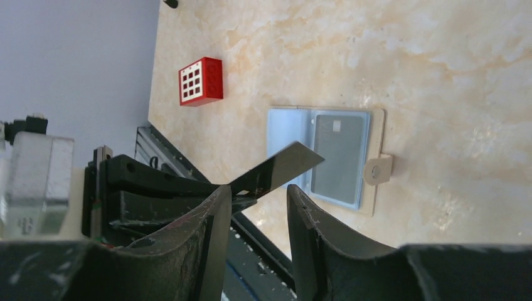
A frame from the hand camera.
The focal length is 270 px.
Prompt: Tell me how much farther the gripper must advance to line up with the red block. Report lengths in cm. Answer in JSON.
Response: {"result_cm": 28.7}

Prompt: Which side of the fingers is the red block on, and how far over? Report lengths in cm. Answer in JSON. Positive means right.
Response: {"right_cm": -9.9}

